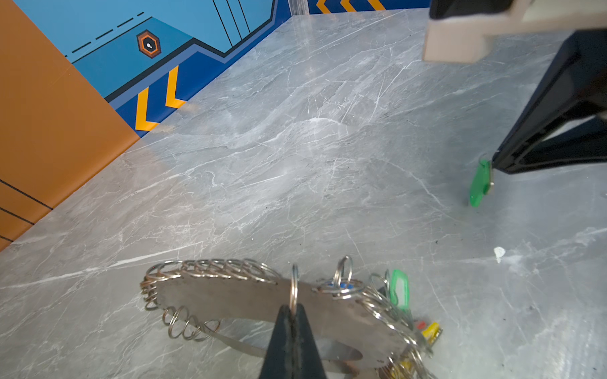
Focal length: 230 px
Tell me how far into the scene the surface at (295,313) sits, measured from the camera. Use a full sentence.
The distance between the lens and the surface at (295,313) is 0.086 metres.
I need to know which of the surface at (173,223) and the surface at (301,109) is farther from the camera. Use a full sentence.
Between the surface at (173,223) and the surface at (301,109), the one lying at greater depth is the surface at (301,109).
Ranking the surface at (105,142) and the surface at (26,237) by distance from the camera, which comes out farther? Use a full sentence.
Between the surface at (105,142) and the surface at (26,237), the object deeper in the scene is the surface at (105,142).
